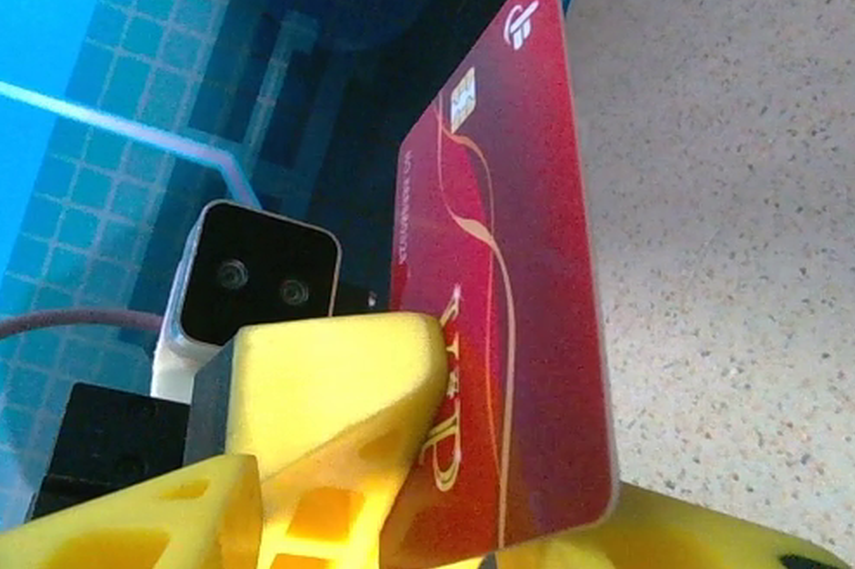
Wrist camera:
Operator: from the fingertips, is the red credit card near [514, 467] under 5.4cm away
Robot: yes
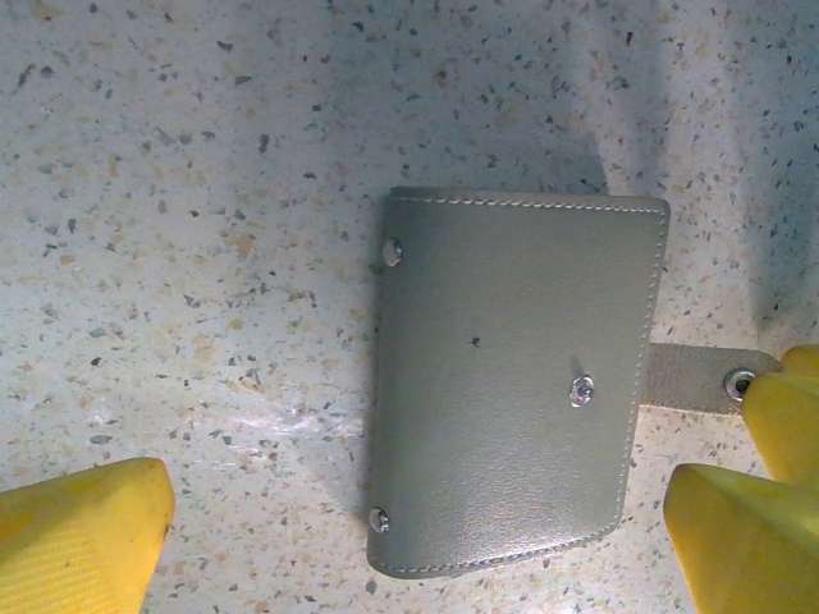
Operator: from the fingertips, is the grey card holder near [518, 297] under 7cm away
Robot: yes
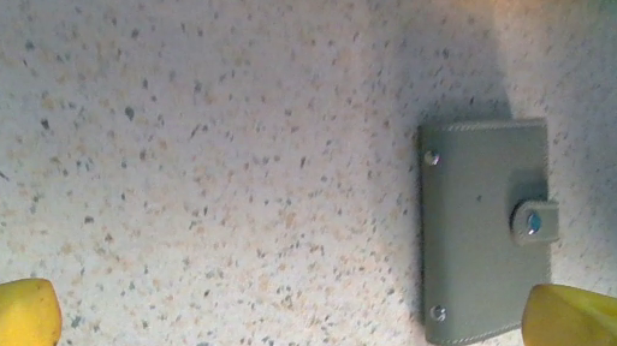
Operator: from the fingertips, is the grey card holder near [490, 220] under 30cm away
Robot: yes
